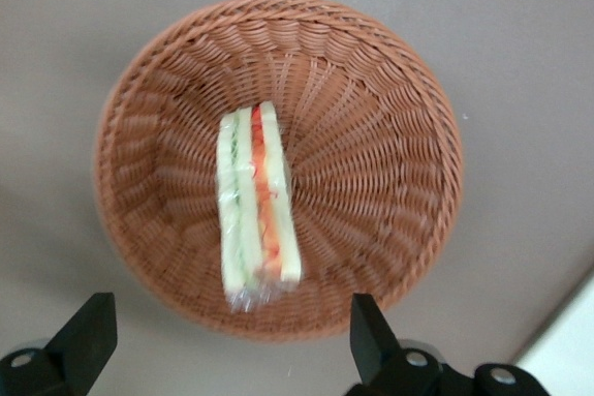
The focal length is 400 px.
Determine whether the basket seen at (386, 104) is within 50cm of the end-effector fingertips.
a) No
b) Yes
b) Yes
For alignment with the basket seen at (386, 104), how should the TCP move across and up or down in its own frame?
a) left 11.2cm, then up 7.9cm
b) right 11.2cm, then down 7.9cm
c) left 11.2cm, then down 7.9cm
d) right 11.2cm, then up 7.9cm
d) right 11.2cm, then up 7.9cm
